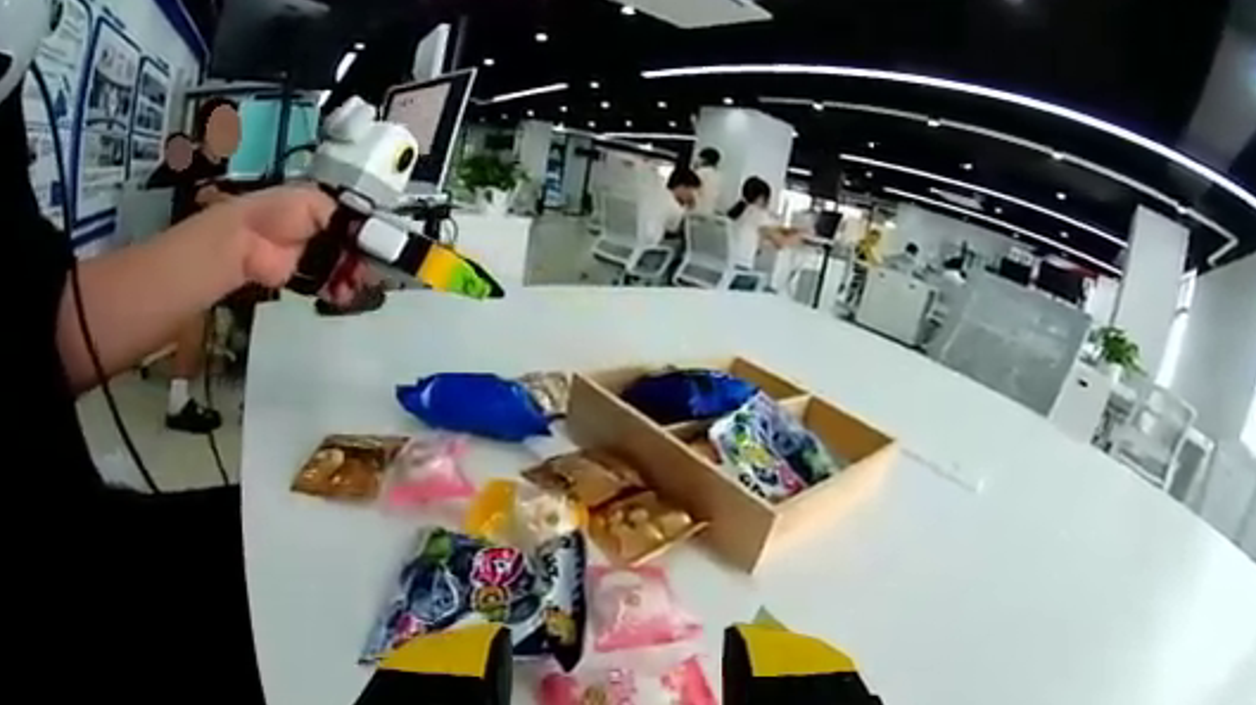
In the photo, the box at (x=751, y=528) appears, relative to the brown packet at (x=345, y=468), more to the right.
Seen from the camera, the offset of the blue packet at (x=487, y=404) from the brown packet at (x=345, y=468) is 3.1 inches to the right, 1.6 inches up and 2.7 inches forward.
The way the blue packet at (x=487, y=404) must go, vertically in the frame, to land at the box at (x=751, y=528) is down.
